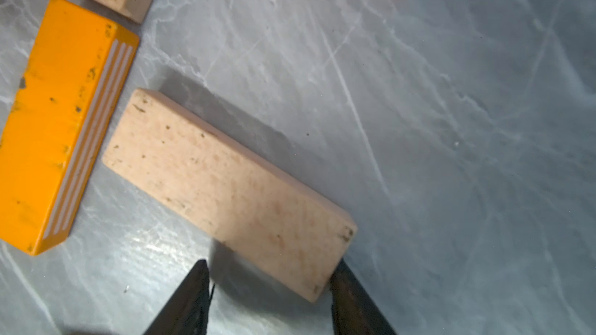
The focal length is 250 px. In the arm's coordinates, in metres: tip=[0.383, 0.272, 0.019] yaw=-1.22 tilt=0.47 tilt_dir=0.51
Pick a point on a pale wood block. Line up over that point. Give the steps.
Pale wood block: pixel (227, 192)
Going straight down, the gripper lands at: (272, 268)
Offset right in the image ≈ -0.015 m
Offset up in the image ≈ 0.031 m
Image right, in the arm's axes = (cos(yaw), sin(yaw)) = (cos(-1.22), sin(-1.22)) = (0.344, -0.939)
Image up, in the arm's axes = (-sin(yaw), cos(yaw)) = (0.939, 0.344)
Move = offset right × image right + offset up × image up = -0.015 × (0.344, -0.939) + 0.031 × (0.939, 0.344) = (0.024, 0.025) m
New position = tip + move = (0.383, 0.272) + (0.024, 0.025) = (0.407, 0.297) m
Length of the move = √(0.024² + 0.025²) = 0.035 m
Already lined up (within 0.02 m)? 0.035 ≥ 0.02, so no
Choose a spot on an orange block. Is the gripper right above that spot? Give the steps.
Orange block: pixel (48, 132)
Going straight down, the gripper lands at: (272, 268)
Offset right in the image ≈ -0.082 m
Offset up in the image ≈ 0.050 m
Image right, in the arm's axes = (cos(yaw), sin(yaw)) = (cos(-1.22), sin(-1.22)) = (0.344, -0.939)
Image up, in the arm's axes = (-sin(yaw), cos(yaw)) = (0.939, 0.344)
Move = offset right × image right + offset up × image up = -0.082 × (0.344, -0.939) + 0.050 × (0.939, 0.344) = (0.019, 0.094) m
New position = tip + move = (0.383, 0.272) + (0.019, 0.094) = (0.402, 0.366) m
Length of the move = √(0.019² + 0.094²) = 0.096 m
Lined up (within 0.02 m)? 0.096 ≥ 0.02, so no
